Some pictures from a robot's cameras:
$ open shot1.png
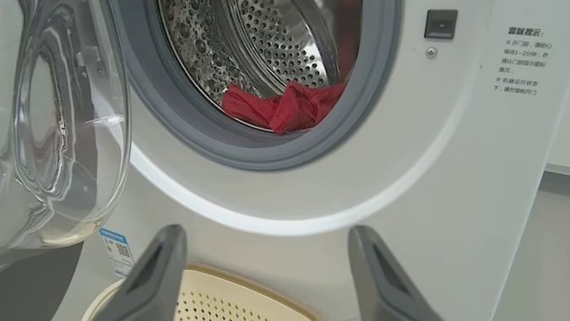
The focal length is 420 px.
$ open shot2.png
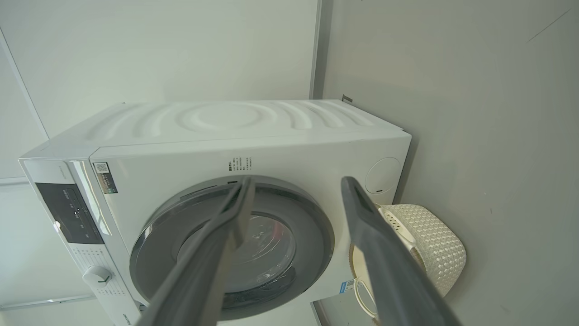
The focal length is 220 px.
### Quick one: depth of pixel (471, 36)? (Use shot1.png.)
Approximately 309mm

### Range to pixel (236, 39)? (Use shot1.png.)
Approximately 739mm

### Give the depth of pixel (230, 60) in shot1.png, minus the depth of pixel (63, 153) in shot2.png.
381mm

